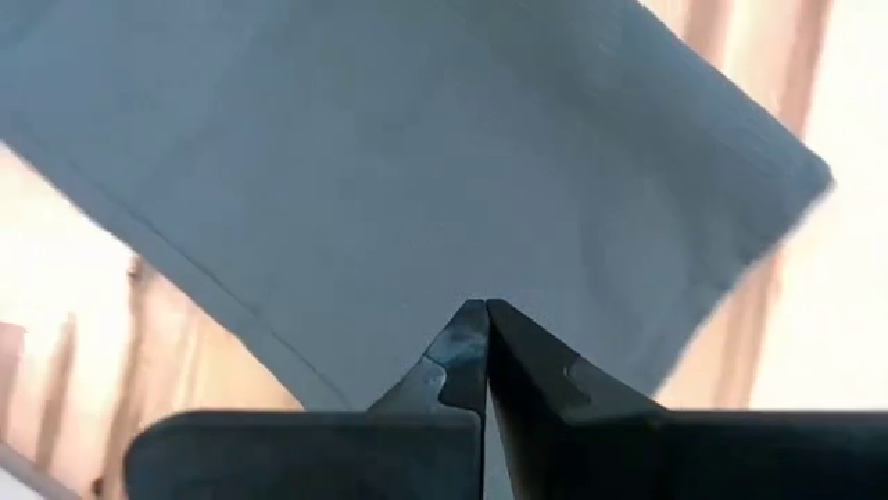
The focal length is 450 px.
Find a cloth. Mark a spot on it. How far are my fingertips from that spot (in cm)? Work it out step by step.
Where the fingertips would meet: at (486, 325), depth: about 10.9 cm
Cloth: at (365, 160), depth: about 21.3 cm
Ahead = object depth - fingertip depth = 21.3 - 10.9 = 10.4 cm
Right of the fingertips: about -4.7 cm
Down from the fingertips: about -6.0 cm
Straight-line distance = sqrt(ahead^2 + right^2 + down^2) = sqrt(10.4^2 + (-4.7)^2 + (-6.0)^2) = 12.9 cm
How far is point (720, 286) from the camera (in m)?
0.21
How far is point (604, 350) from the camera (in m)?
0.21
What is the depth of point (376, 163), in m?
0.21
